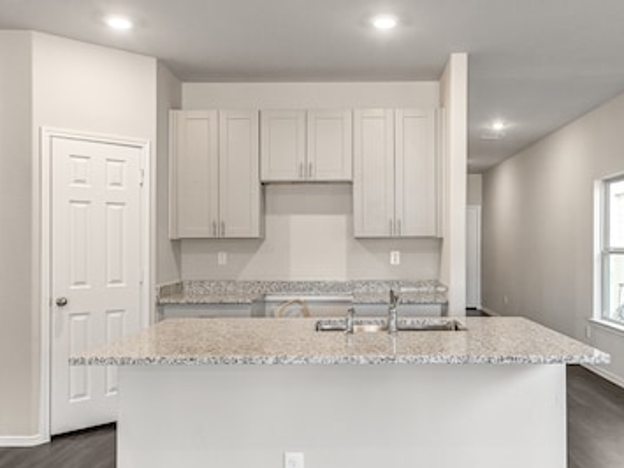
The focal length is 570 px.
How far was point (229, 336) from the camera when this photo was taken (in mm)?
2450

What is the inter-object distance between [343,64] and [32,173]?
2.33 meters

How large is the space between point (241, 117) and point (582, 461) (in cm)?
347

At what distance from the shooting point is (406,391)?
7.60 feet

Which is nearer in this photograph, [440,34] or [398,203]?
[440,34]

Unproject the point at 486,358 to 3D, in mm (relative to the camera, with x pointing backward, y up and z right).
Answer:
(-2024, -452, 634)

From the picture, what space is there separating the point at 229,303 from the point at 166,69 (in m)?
1.90

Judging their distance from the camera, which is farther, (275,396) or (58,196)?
(58,196)

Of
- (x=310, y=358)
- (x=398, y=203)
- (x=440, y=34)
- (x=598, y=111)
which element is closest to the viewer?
(x=310, y=358)

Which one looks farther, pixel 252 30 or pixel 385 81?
pixel 385 81

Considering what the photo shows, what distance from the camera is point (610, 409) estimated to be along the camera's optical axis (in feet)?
14.1

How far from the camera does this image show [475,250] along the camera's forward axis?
35.0 ft

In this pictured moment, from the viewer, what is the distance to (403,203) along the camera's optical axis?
4.57 meters

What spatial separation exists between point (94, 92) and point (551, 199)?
5.36 metres

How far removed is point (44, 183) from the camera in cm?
379

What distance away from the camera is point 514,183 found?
8.53 metres

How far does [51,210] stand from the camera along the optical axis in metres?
3.81

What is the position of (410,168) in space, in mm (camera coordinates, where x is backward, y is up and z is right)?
(-4562, 530, 799)

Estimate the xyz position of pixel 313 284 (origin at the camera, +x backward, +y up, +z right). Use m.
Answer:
(-4.86, -0.43, 0.02)

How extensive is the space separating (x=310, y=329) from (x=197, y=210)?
2301mm

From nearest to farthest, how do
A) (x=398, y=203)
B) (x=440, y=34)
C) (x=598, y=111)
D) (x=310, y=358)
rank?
(x=310, y=358) < (x=440, y=34) < (x=398, y=203) < (x=598, y=111)

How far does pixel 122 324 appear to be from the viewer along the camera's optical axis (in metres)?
4.09

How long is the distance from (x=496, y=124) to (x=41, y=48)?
466cm
